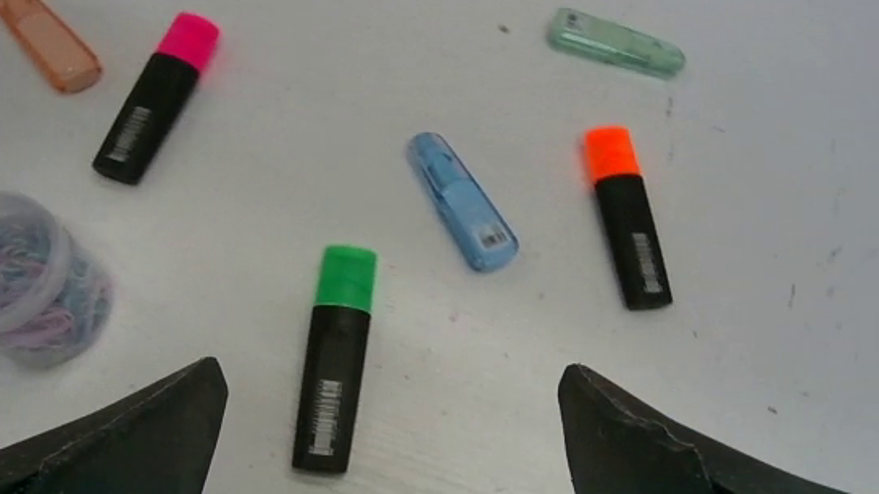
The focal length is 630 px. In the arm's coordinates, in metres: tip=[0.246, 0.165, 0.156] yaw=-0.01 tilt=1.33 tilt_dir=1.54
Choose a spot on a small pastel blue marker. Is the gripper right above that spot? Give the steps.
Small pastel blue marker: pixel (474, 223)
Where the gripper would land: (373, 485)
Gap right in the image ≈ 0.046 m
Gap up in the image ≈ 0.125 m
Image right, in the arm's axes = (cos(yaw), sin(yaw)) = (cos(-0.01), sin(-0.01)) = (1.000, -0.010)
Image up, in the arm's axes = (-sin(yaw), cos(yaw)) = (0.010, 1.000)
Move = gap right × image right + gap up × image up = 0.046 × (1.000, -0.010) + 0.125 × (0.010, 1.000) = (0.047, 0.125) m
Goal = tip + move = (0.246, 0.165) + (0.047, 0.125) = (0.293, 0.290) m
Length of the move = √(0.047² + 0.125²) = 0.134 m
Lined up (within 0.02 m)? 0.134 ≥ 0.02, so no
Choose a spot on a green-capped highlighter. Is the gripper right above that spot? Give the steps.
Green-capped highlighter: pixel (339, 328)
Where the gripper would land: (373, 485)
Gap right in the image ≈ -0.018 m
Gap up in the image ≈ 0.065 m
Image right, in the arm's axes = (cos(yaw), sin(yaw)) = (cos(-0.01), sin(-0.01)) = (1.000, -0.010)
Image up, in the arm's axes = (-sin(yaw), cos(yaw)) = (0.010, 1.000)
Move = gap right × image right + gap up × image up = -0.018 × (1.000, -0.010) + 0.065 × (0.010, 1.000) = (-0.017, 0.065) m
Goal = tip + move = (0.246, 0.165) + (-0.017, 0.065) = (0.229, 0.230) m
Length of the move = √((-0.017)² + 0.065²) = 0.067 m
Lined up (within 0.02 m)? 0.067 ≥ 0.02, so no
